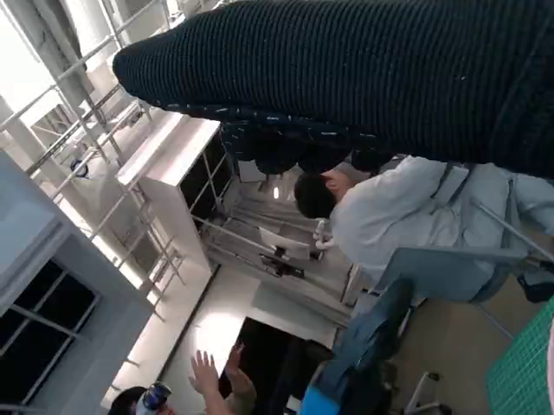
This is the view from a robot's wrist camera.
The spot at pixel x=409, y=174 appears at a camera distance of 102.6 cm.
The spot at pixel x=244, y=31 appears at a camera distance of 7.5 cm.
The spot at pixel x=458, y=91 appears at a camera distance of 6.1 cm.
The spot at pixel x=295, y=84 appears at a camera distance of 7.3 cm.
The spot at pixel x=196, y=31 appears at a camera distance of 8.1 cm.
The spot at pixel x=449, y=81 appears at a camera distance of 6.2 cm.
